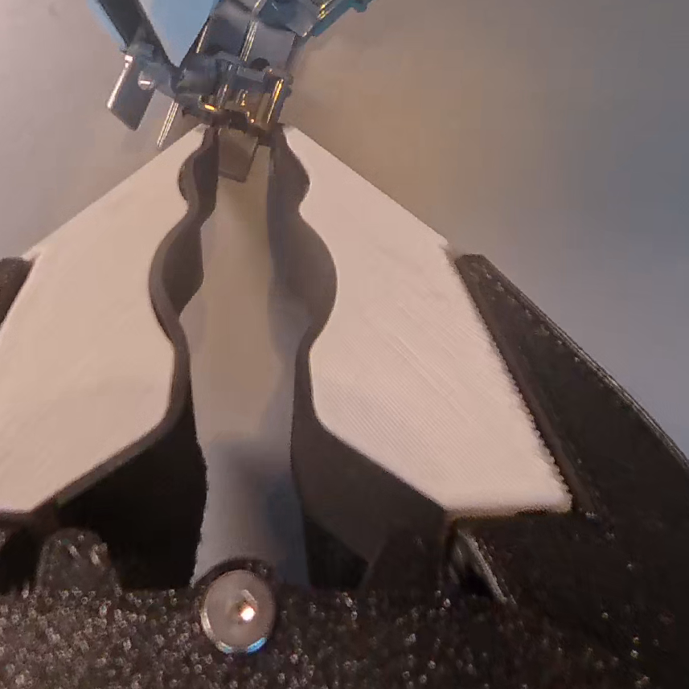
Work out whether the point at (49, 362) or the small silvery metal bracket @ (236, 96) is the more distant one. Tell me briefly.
The small silvery metal bracket @ (236, 96) is further away.
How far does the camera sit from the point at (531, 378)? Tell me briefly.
Maybe 8.4 centimeters.
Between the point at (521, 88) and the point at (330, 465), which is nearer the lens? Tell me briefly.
The point at (330, 465).
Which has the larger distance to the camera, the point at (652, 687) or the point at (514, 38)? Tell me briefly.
My answer is the point at (514, 38).
